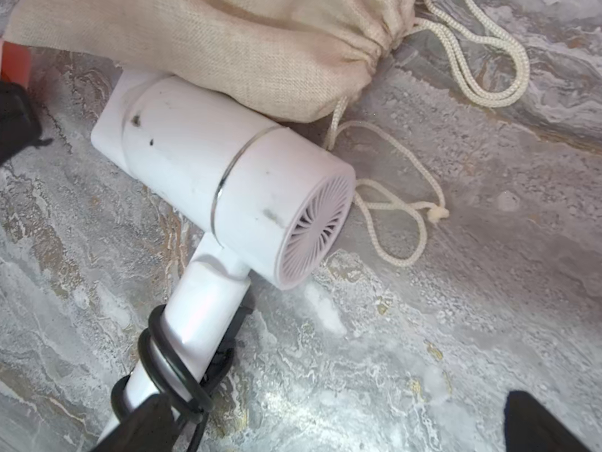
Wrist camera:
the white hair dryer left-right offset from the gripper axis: 3.3 cm to the left
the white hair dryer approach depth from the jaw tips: 8.6 cm
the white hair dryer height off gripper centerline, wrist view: 2.0 cm up
